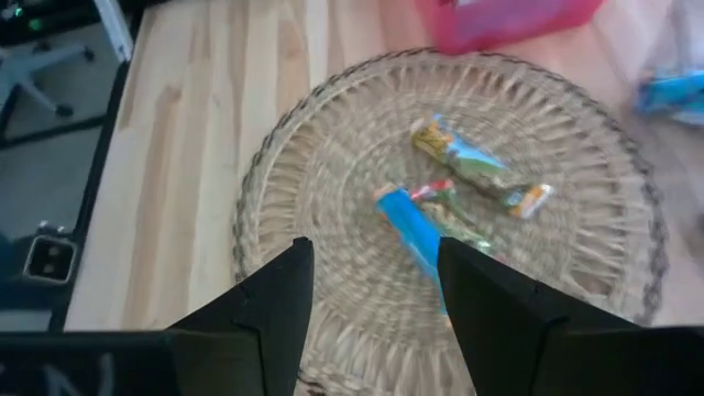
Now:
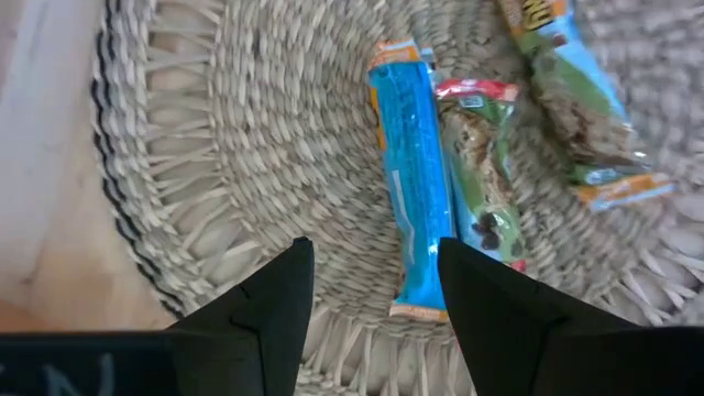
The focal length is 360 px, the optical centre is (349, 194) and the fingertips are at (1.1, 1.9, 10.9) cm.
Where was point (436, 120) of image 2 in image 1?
[418, 210]
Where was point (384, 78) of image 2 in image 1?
[384, 204]
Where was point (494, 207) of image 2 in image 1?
[468, 235]
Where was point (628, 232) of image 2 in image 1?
[562, 222]
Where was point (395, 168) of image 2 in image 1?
[410, 241]
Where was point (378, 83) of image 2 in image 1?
[382, 207]
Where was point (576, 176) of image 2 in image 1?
[504, 204]
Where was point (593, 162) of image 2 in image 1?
[505, 193]
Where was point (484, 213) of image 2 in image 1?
[464, 241]
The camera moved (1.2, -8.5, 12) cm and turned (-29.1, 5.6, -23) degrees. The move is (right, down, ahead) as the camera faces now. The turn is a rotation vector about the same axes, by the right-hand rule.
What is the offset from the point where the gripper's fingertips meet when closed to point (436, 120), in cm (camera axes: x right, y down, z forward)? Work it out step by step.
In image 1: (418, 210)
Lens distortion: small
Corrected for the turn = (418, 210) rotated by (29.1, -5.6, 23) degrees = (413, 43)
Disparity in y = 43 − 120 = -77 px
Pixels from centre = 43 − 194 = -151 px
Depth = (focal length × move down − pixels from centre × move ahead) ÷ disparity = (360 × (-8.5) − (-151) × 12) ÷ (-77) = (-3060 − (-1812)) ÷ (-77) = -1248 ÷ (-77) = 16.2 cm
Right of the camera = (x − centre x) × depth ÷ focal length = (436 − 349) × 16.2 ÷ 360 = 3.9 cm
Down from the camera = (y − centre y) × depth ÷ focal length = (120 − 194) × 16.2 ÷ 360 = -3.3 cm
Offset = (right, down, depth) − fingertips = (3.9, -3.3, 16.2) − (1.1, 1.9, 10.9) = (2.8, -5.2, 5.3) cm
Between the fingers? no
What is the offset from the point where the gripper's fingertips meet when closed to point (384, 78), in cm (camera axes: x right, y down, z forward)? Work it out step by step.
In image 1: (384, 204)
Lens distortion: small
Corrected for the turn = (384, 204) rotated by (29.1, -5.6, 23) degrees = (383, 20)
Disparity in y = 20 − 78 = -58 px
Pixels from centre = 20 − 194 = -174 px
Depth = (focal length × move down − pixels from centre × move ahead) ÷ disparity = (360 × (-8.5) − (-174) × 12) ÷ (-58) = (-3060 − (-2088)) ÷ (-58) = -972 ÷ (-58) = 16.8 cm
Right of the camera = (x − centre x) × depth ÷ focal length = (384 − 349) × 16.8 ÷ 360 = 1.6 cm
Down from the camera = (y − centre y) × depth ÷ focal length = (78 − 194) × 16.8 ÷ 360 = -5.4 cm
Offset = (right, down, depth) − fingertips = (1.6, -5.4, 16.8) − (1.1, 1.9, 10.9) = (0.5, -7.3, 5.9) cm
Between the fingers? no
